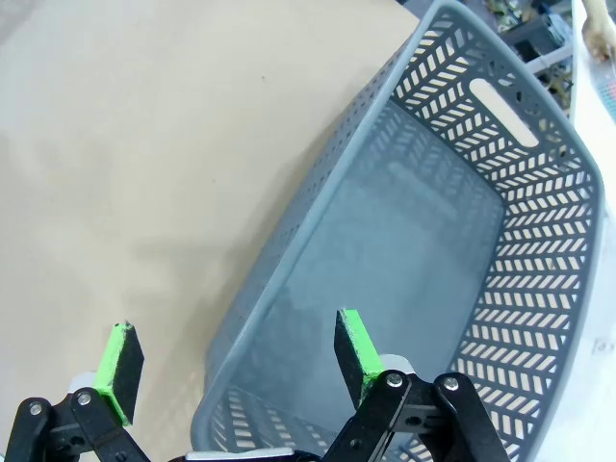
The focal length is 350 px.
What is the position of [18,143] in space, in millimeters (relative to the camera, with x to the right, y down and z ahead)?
(-221, -72, 196)

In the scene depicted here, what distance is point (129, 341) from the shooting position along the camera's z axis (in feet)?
0.381

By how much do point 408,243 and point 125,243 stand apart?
0.221 meters

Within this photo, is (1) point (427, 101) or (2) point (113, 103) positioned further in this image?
(1) point (427, 101)

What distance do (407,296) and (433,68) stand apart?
189mm

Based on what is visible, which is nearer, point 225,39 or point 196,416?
point 196,416

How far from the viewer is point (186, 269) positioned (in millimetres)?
233

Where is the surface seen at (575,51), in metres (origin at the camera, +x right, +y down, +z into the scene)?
(0.607, -0.424, 0.540)

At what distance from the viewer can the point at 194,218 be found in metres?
0.238

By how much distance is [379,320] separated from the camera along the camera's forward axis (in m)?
0.272

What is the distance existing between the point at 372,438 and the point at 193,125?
237mm

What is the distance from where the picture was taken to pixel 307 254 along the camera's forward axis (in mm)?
258

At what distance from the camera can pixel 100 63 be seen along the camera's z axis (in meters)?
0.222

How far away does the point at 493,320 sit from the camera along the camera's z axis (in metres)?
0.279

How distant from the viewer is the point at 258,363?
0.238 m

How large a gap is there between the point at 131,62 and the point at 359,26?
0.217 metres

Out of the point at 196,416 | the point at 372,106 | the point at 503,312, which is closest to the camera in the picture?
the point at 196,416

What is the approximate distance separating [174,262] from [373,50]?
0.866 ft

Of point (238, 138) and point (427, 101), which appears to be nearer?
point (238, 138)

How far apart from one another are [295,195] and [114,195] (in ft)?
0.433

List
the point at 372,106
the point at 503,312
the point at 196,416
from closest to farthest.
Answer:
the point at 196,416 → the point at 372,106 → the point at 503,312

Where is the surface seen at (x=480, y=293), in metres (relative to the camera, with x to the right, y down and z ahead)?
(0.169, 0.053, 0.311)

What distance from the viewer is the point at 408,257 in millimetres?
286
